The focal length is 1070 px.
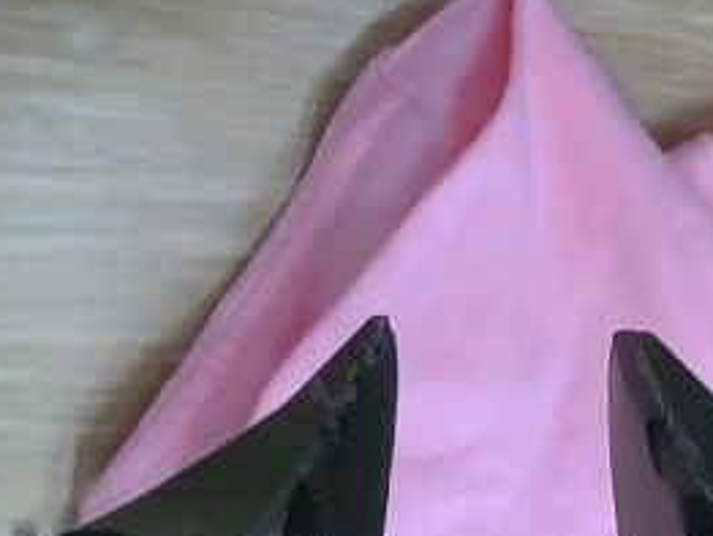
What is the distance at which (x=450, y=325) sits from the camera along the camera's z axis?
225 mm

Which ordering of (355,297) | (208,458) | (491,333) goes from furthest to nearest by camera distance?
(491,333), (355,297), (208,458)

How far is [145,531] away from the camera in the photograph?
82mm

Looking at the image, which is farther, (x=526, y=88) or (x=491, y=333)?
(x=491, y=333)

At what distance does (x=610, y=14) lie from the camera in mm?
222

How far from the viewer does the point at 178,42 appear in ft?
0.654

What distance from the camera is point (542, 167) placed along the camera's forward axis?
0.700 feet

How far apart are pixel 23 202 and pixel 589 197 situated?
0.110m

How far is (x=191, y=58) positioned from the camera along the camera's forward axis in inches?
7.93

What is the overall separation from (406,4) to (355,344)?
0.305 ft

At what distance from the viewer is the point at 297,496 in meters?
0.088

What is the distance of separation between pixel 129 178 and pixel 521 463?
11.5 cm

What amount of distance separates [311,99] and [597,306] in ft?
0.266

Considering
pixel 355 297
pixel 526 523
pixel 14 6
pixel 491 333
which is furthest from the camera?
pixel 526 523

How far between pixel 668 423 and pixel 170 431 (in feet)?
0.499

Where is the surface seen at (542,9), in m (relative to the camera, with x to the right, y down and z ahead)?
(0.036, -0.050, 0.201)

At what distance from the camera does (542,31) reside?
0.201 meters

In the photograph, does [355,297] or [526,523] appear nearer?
[355,297]

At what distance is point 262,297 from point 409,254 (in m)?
0.035

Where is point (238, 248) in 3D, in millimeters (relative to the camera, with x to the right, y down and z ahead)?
(-23, -4, 224)

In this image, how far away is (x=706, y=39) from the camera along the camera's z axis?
0.233 metres

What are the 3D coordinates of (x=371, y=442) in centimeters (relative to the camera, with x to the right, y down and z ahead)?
(0.2, 1.8, 11.6)

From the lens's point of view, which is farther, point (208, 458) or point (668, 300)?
point (668, 300)
